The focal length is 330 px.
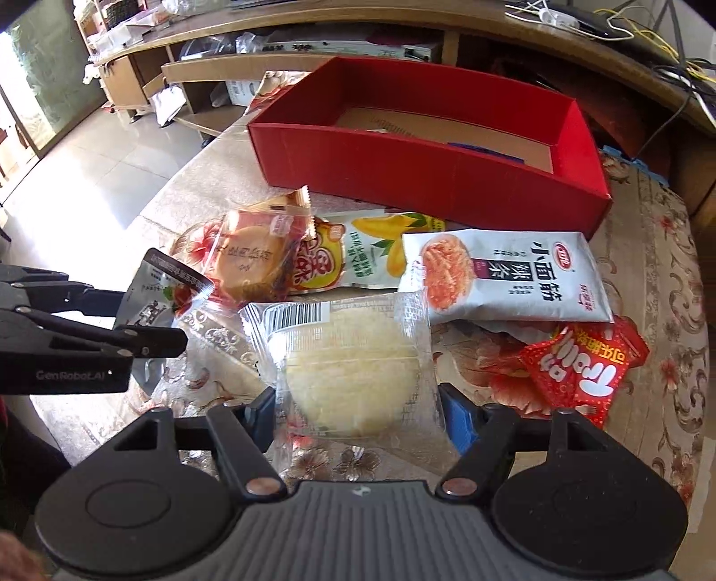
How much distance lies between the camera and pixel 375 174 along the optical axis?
0.24 metres

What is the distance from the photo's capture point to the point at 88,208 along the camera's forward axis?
80.9 cm

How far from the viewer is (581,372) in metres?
0.17

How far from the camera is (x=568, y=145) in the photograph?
26.0 centimetres

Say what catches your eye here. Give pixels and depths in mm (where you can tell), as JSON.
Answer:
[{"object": "white noodle-snack bag", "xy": [506, 277], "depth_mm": 182}, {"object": "clear-wrapped white cake", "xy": [354, 371]}, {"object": "open red box", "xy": [425, 179], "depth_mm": 224}, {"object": "red packet", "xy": [582, 376], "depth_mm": 167}, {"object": "yellow mango pack", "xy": [372, 259], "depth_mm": 229}]

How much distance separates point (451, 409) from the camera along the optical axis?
0.361 ft

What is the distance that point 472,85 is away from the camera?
28.6cm

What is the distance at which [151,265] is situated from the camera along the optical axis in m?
0.19

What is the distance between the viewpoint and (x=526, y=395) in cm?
18.3

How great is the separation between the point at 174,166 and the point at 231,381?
35.73 inches

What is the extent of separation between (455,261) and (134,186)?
104.3cm

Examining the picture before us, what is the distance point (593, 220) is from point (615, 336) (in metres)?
0.08

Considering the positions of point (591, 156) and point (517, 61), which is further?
point (517, 61)

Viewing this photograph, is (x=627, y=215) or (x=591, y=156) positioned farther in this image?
(x=627, y=215)

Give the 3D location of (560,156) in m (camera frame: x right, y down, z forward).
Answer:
(0.217, -0.169, 0.287)

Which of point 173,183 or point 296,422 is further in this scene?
point 173,183

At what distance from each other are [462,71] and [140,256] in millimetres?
376

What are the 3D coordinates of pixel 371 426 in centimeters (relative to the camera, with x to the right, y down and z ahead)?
(0.4, 4.0, 11.1)
